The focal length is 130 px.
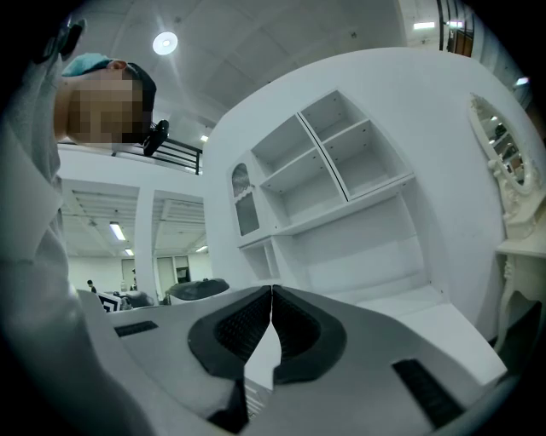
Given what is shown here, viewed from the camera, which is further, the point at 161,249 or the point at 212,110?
the point at 161,249

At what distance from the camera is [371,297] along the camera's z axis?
546 millimetres

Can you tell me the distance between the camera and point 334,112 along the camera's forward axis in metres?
0.654

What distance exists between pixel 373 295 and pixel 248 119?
211.1 centimetres

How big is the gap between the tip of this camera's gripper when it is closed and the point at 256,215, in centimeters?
67.5

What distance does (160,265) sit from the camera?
4.833 m

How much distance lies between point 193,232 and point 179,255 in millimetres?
2894

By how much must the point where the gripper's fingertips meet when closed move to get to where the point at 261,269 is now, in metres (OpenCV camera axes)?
(-0.076, 0.292, 0.798)

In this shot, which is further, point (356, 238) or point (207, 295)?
point (207, 295)

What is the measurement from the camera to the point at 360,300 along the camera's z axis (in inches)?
22.79

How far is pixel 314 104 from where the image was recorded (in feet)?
1.953

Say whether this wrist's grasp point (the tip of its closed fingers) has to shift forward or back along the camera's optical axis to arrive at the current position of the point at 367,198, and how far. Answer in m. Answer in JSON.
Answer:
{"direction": "forward", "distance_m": 0.351}

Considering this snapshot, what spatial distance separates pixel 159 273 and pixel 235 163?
6838mm

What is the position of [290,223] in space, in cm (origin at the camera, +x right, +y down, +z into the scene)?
(12.5, 1.0, 91.2)

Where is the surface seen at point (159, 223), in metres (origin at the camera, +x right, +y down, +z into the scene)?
(-2.688, 0.032, 2.472)

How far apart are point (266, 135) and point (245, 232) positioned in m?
0.674

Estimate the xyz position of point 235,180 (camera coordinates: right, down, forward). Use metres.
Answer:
(-0.279, -0.318, 0.927)

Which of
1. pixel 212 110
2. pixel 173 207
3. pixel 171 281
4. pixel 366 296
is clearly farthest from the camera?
pixel 171 281

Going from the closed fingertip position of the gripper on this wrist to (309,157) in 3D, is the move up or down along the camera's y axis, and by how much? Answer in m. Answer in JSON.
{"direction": "up", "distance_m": 0.398}

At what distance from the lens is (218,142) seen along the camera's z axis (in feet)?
6.135

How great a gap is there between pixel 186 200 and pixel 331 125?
2.288 meters

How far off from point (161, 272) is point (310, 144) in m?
7.374

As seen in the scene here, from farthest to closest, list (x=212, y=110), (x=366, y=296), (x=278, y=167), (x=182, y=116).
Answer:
1. (x=212, y=110)
2. (x=182, y=116)
3. (x=278, y=167)
4. (x=366, y=296)

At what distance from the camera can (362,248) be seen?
0.643 meters

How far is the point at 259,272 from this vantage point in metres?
0.884

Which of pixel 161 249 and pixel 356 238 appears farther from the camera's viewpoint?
pixel 161 249

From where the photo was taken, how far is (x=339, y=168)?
0.724m
